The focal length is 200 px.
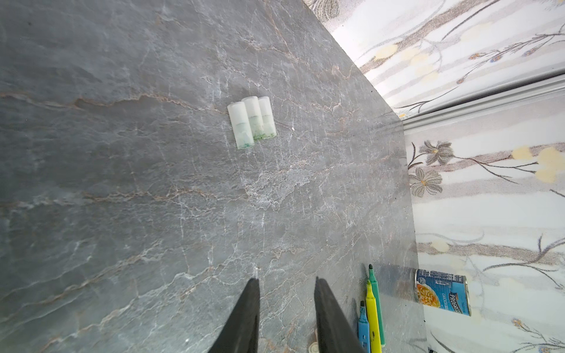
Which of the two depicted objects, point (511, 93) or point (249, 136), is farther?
point (511, 93)

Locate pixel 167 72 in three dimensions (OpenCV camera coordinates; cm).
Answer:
(-8.7, -6.8, 14.1)

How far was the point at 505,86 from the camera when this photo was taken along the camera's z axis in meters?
0.580

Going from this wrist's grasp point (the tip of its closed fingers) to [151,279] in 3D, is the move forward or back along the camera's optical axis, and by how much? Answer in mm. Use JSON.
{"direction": "forward", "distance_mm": 26}

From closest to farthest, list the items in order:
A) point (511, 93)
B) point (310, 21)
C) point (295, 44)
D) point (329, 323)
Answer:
point (329, 323), point (295, 44), point (310, 21), point (511, 93)

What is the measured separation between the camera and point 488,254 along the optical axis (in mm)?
584

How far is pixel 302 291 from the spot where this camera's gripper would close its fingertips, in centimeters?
14.0

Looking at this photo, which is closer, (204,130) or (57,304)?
(57,304)

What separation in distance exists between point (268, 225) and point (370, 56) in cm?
44.4

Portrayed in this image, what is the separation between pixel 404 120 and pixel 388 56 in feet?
1.215

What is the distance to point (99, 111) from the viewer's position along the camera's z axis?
0.365 ft

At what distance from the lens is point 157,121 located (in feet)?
0.434

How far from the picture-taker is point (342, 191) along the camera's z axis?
30.9cm

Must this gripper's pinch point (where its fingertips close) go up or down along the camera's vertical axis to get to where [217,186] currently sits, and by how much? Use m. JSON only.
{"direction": "up", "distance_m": 0.042}

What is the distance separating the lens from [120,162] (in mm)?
116

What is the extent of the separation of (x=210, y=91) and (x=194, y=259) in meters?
0.123

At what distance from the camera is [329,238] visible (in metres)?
0.266

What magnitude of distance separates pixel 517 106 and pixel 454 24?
399 millimetres

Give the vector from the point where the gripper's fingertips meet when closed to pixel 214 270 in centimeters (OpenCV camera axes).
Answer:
(-5.5, 1.7, 5.4)

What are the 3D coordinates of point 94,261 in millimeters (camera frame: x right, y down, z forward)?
(-102, 43, 103)

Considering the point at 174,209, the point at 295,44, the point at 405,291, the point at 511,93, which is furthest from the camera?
the point at 511,93

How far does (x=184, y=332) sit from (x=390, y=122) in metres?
0.625

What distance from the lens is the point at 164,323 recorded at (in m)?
0.122

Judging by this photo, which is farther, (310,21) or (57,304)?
(310,21)

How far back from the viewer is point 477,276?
1.951 ft

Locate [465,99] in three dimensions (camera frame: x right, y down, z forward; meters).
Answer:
(0.570, -0.227, 0.637)

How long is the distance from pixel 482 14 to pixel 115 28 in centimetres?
57.1
